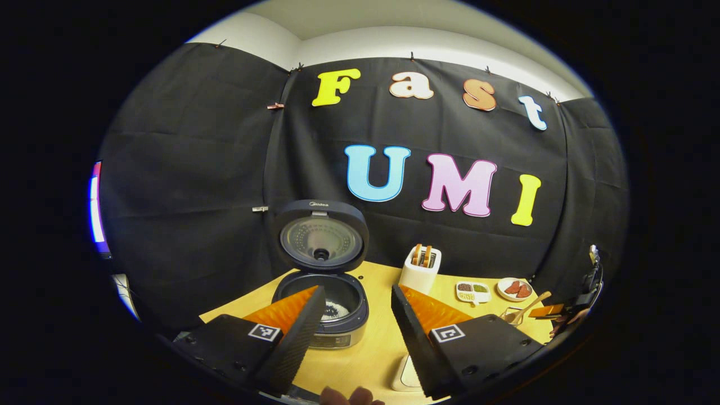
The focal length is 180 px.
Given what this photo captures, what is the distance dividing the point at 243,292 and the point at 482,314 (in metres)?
1.265

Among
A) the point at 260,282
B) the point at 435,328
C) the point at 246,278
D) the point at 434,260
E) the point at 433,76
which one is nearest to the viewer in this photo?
the point at 435,328

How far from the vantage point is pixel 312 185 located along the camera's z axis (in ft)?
3.255

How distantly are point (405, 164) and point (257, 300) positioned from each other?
91.5 cm

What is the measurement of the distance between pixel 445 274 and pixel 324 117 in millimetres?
1230

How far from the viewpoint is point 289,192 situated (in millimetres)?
1049

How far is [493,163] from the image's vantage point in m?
0.717

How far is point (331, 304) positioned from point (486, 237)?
802 mm

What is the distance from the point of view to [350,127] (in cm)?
91.1

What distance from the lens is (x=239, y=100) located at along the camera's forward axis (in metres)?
0.683

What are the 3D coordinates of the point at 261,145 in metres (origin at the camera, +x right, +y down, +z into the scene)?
(-0.631, -0.419, 0.935)

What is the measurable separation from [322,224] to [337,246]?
0.089 m

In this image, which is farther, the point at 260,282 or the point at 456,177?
the point at 260,282

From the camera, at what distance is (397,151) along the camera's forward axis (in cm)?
86.2

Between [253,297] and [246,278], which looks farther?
[246,278]

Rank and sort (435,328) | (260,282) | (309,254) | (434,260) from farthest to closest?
(260,282) → (434,260) → (309,254) → (435,328)

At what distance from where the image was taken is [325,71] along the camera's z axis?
2.896ft

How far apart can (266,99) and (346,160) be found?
744 mm

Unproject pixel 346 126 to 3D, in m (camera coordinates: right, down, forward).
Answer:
(-0.098, -0.499, 0.915)

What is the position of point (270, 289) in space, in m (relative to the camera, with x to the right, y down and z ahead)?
(-0.348, 0.354, 0.544)

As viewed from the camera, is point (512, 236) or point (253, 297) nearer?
point (253, 297)

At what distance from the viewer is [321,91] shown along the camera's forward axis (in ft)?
2.999

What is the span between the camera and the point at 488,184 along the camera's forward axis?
741 mm
